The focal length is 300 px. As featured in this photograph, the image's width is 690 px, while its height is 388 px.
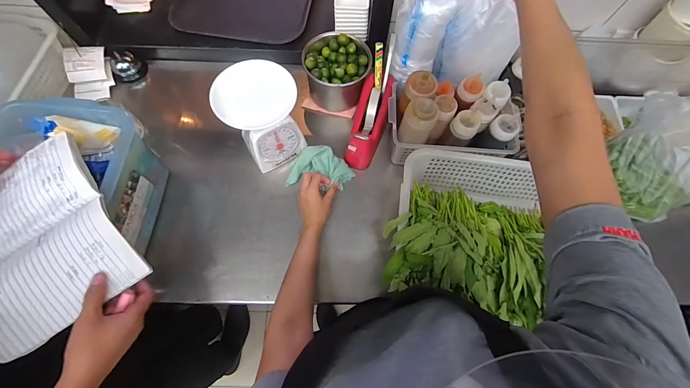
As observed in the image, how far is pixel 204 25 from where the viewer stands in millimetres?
765

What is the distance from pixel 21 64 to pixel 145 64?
0.759 ft

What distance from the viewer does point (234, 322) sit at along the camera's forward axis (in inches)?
49.20

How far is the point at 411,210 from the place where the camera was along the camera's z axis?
1.818 feet

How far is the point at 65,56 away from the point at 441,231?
3.040 ft

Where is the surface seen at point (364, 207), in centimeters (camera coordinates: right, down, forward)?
(4.4, 3.0, 67.9)

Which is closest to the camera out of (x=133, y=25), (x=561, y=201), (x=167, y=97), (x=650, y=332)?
(x=650, y=332)

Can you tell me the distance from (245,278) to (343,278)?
0.20 meters

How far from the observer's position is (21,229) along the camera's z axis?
423 millimetres

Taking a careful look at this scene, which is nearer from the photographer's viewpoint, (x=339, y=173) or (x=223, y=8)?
(x=339, y=173)

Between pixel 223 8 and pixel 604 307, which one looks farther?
pixel 223 8

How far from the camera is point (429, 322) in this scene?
291 millimetres

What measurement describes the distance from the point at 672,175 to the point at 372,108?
60.9 centimetres

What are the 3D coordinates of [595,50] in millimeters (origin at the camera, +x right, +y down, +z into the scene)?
(576, -331, 680)

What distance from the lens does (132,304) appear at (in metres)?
0.43

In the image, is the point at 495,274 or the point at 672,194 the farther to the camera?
the point at 672,194

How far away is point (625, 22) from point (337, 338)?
0.91 m

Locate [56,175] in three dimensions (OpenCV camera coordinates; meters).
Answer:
(-0.427, -0.027, 0.437)

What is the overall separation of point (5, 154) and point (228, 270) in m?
0.40

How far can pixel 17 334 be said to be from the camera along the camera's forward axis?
1.267 feet

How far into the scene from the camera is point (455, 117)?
1.918ft

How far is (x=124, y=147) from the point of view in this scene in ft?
1.62

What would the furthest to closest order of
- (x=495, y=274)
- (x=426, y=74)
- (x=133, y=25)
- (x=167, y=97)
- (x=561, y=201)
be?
(x=167, y=97), (x=133, y=25), (x=426, y=74), (x=495, y=274), (x=561, y=201)
